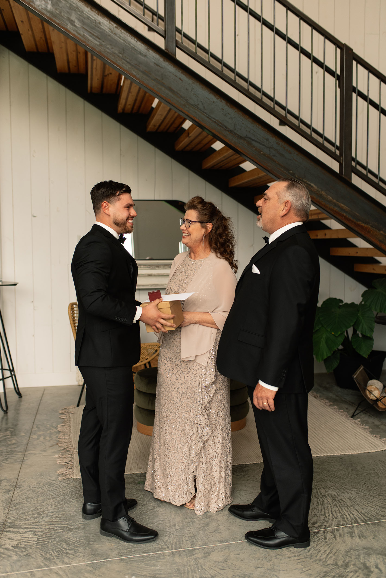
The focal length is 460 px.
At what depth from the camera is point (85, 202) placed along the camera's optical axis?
4.97m

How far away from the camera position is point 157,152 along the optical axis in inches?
200

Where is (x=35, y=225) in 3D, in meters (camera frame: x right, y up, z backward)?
(-1.68, 0.67, -4.89)

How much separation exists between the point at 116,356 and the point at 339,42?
9.39ft

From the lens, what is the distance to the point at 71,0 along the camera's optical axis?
121 inches

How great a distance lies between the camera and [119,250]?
2377 millimetres

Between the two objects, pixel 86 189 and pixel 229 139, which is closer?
pixel 229 139

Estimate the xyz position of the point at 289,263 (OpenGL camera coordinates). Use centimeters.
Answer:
(44, 12, -208)

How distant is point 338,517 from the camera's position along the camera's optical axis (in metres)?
2.56

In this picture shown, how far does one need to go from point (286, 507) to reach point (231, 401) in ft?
4.38

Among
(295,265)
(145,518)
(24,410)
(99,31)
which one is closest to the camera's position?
(295,265)

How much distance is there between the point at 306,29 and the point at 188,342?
4.58 m

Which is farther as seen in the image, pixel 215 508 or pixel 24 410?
pixel 24 410

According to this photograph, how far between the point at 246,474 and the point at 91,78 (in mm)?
3664

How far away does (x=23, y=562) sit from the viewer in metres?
2.19

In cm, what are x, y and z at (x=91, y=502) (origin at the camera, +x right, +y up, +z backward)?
(-57, -119, -256)

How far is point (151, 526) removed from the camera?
8.14ft

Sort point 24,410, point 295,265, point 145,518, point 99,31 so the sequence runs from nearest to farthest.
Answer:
point 295,265
point 145,518
point 99,31
point 24,410

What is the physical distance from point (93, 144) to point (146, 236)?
113cm

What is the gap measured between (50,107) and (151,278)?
2082mm

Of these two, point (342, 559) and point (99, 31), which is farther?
point (99, 31)

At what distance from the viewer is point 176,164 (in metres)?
5.14

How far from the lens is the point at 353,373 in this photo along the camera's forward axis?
4898 mm
